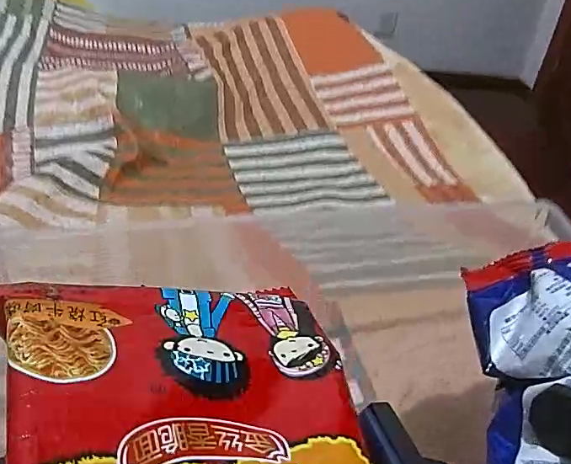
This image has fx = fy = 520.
**Question:** Depth of the surface at column 114, row 377 from the viewer? (in cm)
**Answer:** around 9.3 centimeters

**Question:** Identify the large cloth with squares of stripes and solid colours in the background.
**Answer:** It is a patchwork-style blanket or cover.

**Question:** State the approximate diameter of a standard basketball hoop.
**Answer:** A standard basketball hoop is about 46 centimetres (18 inches) in diameter.

**Question:** depth from camera for the surface at column 477, row 171
(in cm)
**Answer:** around 52.3 centimeters

**Question:** How do the surface at column 220, row 3 and the surface at column 178, row 185 compare, which is closer to the camera?
**Answer:** the surface at column 178, row 185

**Question:** In this image, which is closer: the patchwork striped blanket seen at column 45, row 138 or the surface at column 30, row 253?
**Answer:** the surface at column 30, row 253

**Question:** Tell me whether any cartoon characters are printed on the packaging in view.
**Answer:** Yes, there are cartoon characters printed on the packaging.

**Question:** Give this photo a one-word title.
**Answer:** Snacks

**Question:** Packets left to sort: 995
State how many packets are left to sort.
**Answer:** There are 995 packets left to sort.

